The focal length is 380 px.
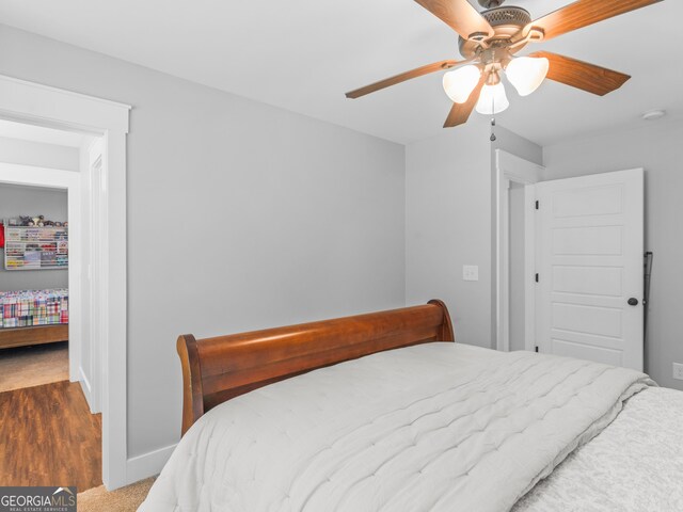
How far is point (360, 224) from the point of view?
11.3 feet

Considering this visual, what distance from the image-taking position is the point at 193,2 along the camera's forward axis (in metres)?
1.67

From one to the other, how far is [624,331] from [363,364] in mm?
2554

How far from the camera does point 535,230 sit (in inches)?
145

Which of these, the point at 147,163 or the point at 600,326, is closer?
the point at 147,163

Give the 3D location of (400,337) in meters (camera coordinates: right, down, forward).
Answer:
(0.37, 0.51, 2.41)

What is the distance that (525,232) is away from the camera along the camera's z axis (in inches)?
147

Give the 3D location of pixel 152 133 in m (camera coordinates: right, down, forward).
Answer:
(-1.12, -0.72, 2.26)

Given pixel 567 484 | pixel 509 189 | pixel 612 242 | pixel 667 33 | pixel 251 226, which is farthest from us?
pixel 509 189

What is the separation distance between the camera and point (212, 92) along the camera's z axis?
250 cm

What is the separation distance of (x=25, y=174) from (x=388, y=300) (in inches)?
142

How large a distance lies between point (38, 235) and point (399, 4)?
634 centimetres

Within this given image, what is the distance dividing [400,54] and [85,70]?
168 cm

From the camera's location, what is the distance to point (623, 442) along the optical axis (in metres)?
1.24

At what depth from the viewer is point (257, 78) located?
7.82 feet

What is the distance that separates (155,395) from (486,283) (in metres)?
2.56

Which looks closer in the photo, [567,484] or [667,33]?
[567,484]

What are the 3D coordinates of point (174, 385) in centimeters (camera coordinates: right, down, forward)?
(-102, 79, 233)

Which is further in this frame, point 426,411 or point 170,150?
point 170,150

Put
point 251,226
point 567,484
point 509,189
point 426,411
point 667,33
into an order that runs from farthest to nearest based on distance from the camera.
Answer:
1. point 509,189
2. point 251,226
3. point 667,33
4. point 426,411
5. point 567,484

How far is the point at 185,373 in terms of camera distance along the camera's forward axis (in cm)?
158

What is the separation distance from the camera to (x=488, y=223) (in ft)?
10.4

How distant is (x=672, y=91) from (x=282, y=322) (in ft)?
10.2
